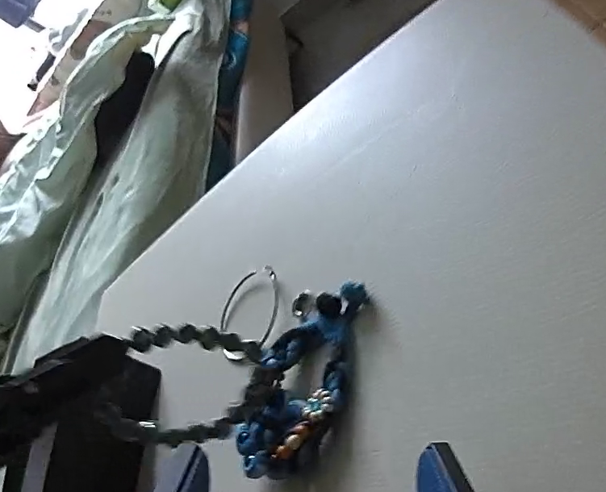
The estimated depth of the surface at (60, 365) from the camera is 16.0 cm.
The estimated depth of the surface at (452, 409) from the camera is 14.8 cm.
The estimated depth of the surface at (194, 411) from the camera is 25.7 cm.
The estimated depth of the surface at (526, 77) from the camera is 19.2 cm.
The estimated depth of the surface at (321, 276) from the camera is 23.1 cm.
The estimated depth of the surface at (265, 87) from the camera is 111.7 cm.
